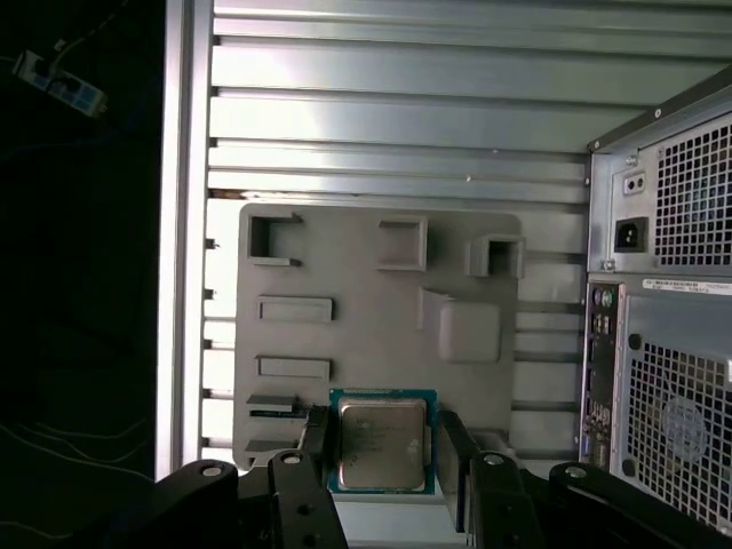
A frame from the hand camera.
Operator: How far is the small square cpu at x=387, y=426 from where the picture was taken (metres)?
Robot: I'd say 0.15 m.
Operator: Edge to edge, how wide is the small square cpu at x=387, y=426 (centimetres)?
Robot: Looks like 3 cm.
